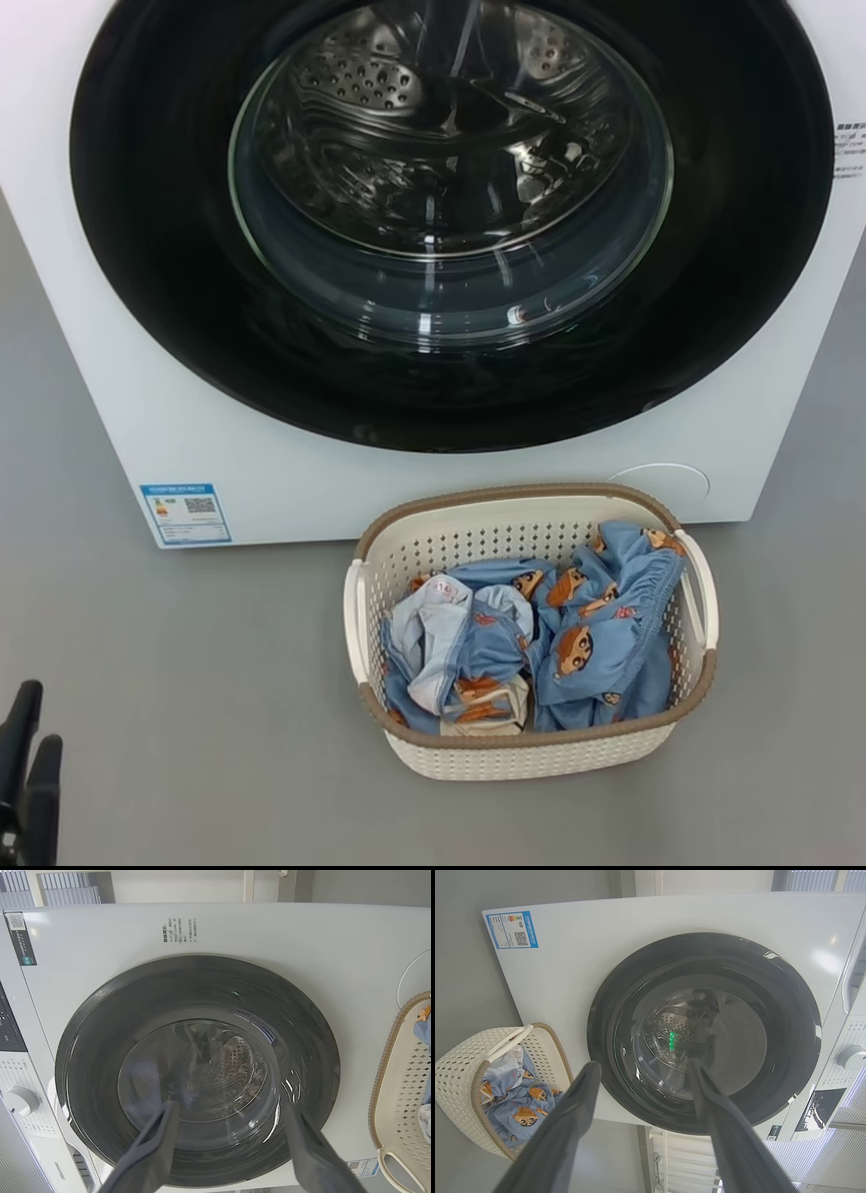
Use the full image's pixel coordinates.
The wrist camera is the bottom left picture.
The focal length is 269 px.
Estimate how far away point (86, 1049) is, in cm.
38.1
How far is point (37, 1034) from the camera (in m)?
0.396
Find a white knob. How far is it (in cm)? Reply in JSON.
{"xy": [20, 1101], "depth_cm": 44.6}
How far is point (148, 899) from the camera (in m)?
1.025
